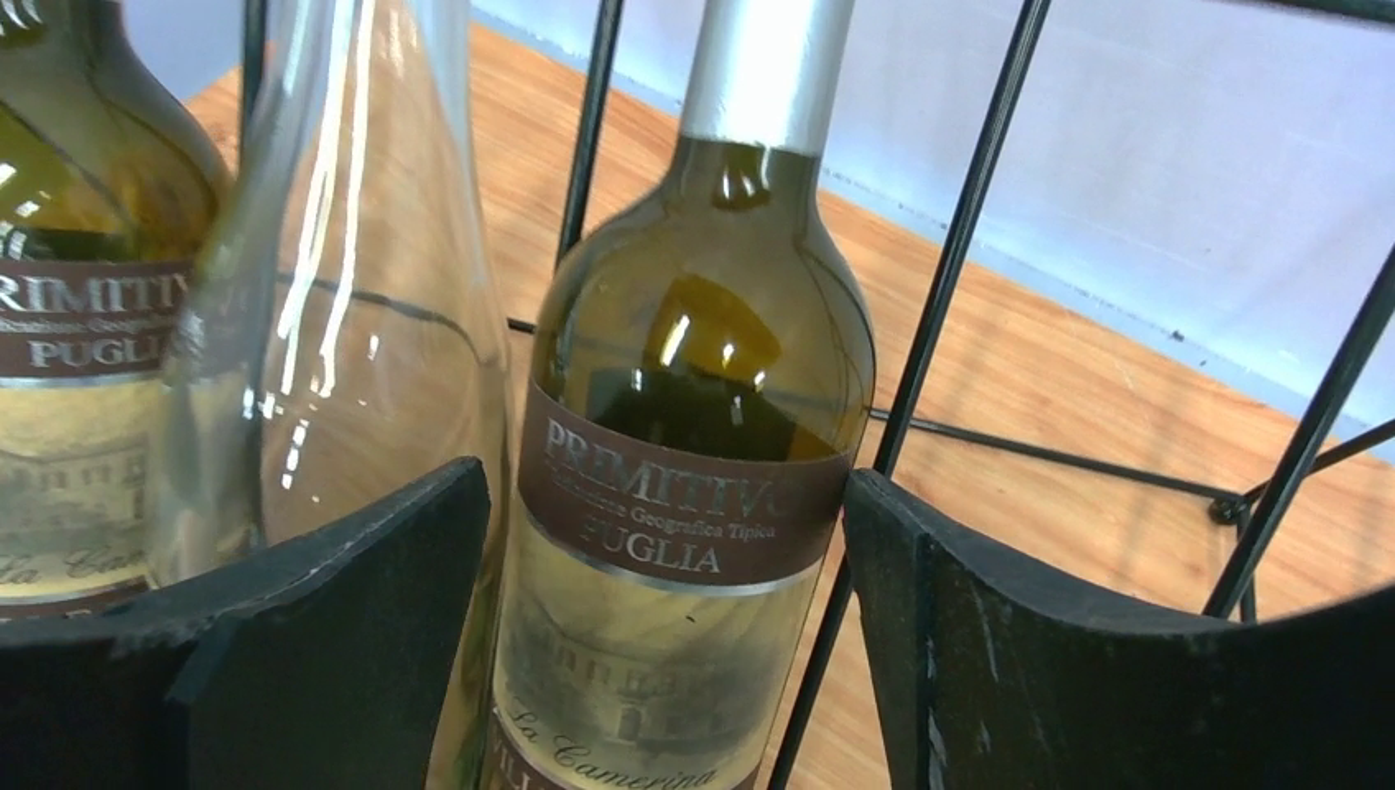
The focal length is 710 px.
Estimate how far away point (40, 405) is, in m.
0.154
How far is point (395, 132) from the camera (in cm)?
14.5
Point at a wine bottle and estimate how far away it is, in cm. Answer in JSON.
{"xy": [114, 173], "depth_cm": 15.7}
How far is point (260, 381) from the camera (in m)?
0.145
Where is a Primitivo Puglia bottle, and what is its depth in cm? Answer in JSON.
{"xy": [704, 371], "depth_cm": 11.5}
